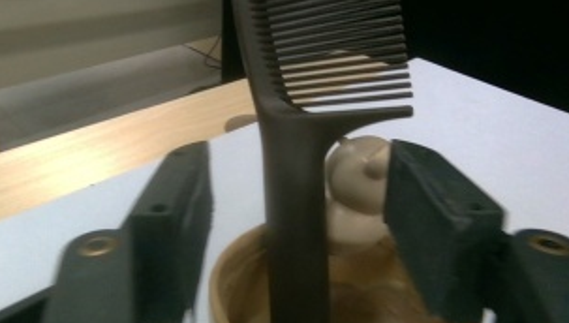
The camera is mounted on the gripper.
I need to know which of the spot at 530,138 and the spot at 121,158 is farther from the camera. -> the spot at 530,138
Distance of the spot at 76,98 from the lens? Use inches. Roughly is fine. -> 62 inches
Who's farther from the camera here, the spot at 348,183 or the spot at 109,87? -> the spot at 109,87
